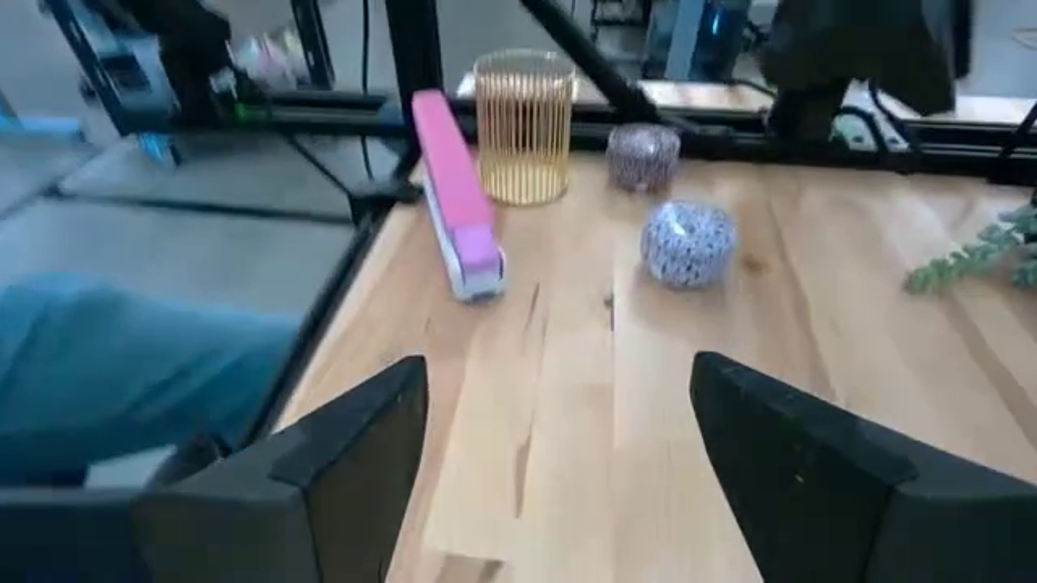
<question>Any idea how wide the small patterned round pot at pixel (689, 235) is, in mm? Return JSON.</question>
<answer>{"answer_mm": 58}</answer>
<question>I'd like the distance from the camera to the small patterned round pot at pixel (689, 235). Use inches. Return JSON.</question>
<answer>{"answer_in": 13.6}</answer>
